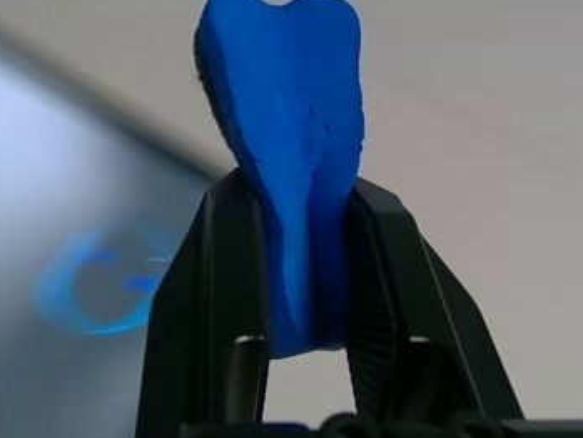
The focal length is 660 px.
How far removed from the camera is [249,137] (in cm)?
11.5

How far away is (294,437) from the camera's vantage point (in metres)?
0.068

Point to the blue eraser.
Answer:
[281, 139]

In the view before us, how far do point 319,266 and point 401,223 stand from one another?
0.065 feet

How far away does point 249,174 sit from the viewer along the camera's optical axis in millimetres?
116

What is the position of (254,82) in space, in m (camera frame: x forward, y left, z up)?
(0.117, 0.007, 0.025)

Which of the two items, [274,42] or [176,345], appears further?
[274,42]

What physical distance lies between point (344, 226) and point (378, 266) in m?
0.021

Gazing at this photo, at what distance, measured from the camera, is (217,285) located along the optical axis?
0.308 feet

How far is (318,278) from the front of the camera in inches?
4.81

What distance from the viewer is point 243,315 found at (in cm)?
9.1

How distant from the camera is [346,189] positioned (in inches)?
4.84

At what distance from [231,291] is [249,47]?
0.156ft

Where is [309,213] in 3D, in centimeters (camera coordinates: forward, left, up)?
(12.2, -0.3, 0.1)

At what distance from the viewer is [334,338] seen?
0.122 meters

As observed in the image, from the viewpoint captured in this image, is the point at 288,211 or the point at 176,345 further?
the point at 288,211
